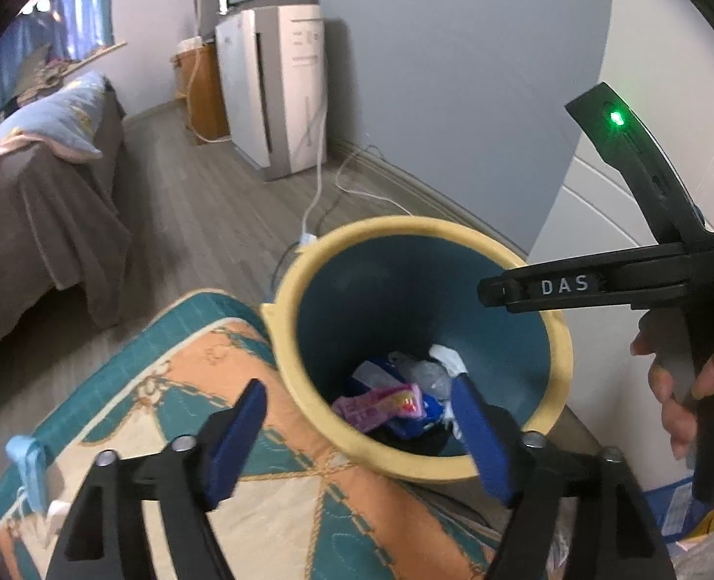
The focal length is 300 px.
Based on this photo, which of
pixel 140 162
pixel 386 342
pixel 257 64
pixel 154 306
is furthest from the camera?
pixel 140 162

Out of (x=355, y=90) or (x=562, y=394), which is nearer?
(x=562, y=394)

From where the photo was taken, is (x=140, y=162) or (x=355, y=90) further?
(x=140, y=162)

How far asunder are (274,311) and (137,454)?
0.573ft

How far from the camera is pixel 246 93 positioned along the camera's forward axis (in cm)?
68.7

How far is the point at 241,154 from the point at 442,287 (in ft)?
3.254

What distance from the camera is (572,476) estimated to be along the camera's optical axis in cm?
5.1

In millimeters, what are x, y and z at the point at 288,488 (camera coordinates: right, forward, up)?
(-46, 165, -132)

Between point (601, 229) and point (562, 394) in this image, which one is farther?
point (601, 229)

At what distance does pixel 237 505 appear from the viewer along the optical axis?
0.156 meters

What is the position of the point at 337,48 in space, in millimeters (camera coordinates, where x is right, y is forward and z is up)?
(-61, 698, 739)

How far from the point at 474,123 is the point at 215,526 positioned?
0.727m

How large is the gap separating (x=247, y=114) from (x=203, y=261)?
483mm

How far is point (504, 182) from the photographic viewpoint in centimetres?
54.3

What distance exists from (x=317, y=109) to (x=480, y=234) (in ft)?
2.476

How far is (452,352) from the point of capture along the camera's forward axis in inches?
15.78

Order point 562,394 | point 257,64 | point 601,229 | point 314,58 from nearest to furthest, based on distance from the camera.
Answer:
1. point 562,394
2. point 601,229
3. point 257,64
4. point 314,58

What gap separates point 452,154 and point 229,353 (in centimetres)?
62.3

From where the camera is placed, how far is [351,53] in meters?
0.673

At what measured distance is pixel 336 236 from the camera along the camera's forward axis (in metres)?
0.287

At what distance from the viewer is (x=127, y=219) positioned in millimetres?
793

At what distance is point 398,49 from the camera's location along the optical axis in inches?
21.76

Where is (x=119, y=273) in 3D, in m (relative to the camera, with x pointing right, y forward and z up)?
(-0.590, 0.575, 0.048)
